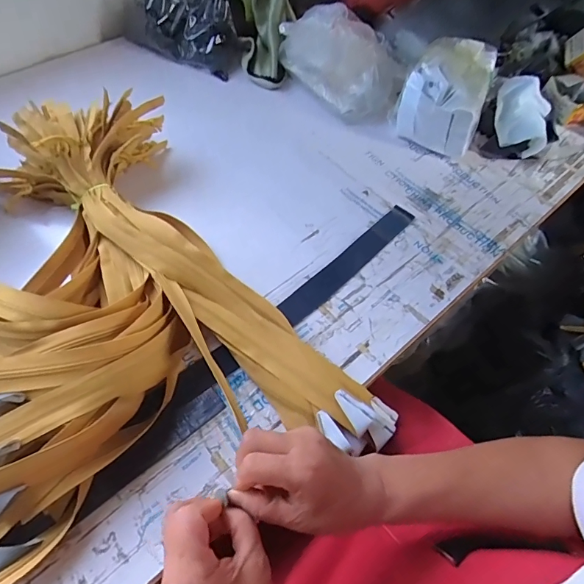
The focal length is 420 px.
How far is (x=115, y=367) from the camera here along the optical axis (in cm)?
42.1

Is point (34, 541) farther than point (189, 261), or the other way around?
point (189, 261)

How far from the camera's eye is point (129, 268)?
53.6 centimetres

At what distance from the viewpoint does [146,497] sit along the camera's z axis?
0.433 meters

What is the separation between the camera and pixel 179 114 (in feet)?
2.647

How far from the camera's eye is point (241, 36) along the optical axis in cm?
86.3

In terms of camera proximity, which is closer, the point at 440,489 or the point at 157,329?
the point at 440,489

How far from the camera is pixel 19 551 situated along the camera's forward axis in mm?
389

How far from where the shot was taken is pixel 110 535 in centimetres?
41.4

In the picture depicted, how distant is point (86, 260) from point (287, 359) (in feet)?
0.935

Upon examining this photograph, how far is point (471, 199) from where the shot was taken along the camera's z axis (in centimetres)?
68.1

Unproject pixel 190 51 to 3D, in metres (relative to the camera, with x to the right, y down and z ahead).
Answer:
(-0.202, -0.477, 0.828)

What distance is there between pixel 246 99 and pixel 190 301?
1.557ft

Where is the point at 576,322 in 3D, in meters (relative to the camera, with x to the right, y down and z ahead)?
(0.502, 0.054, 0.738)

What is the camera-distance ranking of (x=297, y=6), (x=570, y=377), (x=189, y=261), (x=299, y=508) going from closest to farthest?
1. (x=299, y=508)
2. (x=189, y=261)
3. (x=570, y=377)
4. (x=297, y=6)

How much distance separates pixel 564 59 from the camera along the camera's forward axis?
34.24 inches

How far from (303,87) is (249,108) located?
11.5 cm

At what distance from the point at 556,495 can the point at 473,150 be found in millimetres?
591

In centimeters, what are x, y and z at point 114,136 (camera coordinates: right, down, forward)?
(-26.2, -23.0, 61.7)

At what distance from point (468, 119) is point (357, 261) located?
1.017 ft

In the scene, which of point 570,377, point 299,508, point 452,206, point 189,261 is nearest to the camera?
point 299,508

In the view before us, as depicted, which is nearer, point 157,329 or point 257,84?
point 157,329

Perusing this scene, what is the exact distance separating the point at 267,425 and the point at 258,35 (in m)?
0.789
